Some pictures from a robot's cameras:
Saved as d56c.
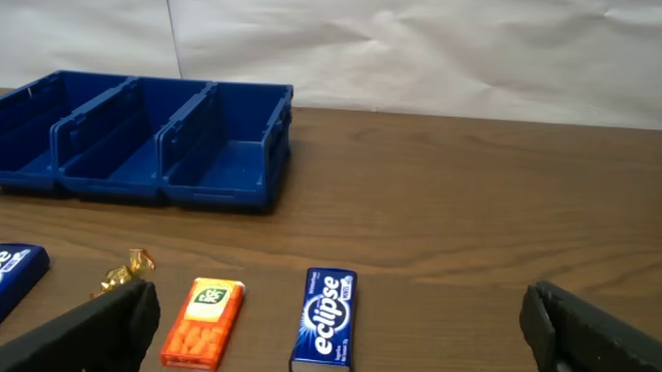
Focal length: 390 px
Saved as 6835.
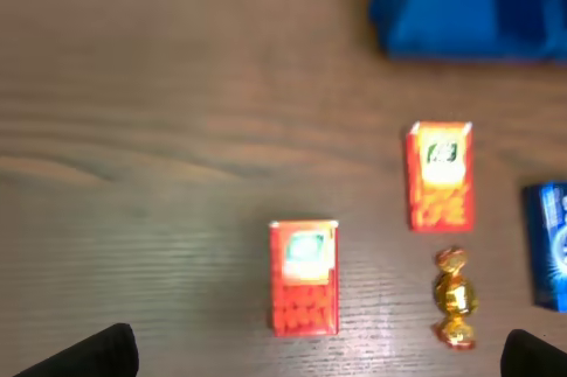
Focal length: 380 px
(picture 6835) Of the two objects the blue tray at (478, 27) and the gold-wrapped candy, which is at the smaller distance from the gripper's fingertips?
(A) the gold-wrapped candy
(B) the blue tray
A
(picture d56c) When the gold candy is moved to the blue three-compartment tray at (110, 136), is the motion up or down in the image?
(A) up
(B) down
A
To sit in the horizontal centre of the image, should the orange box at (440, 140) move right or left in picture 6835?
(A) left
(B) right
A
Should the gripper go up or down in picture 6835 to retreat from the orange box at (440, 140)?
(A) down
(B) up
A
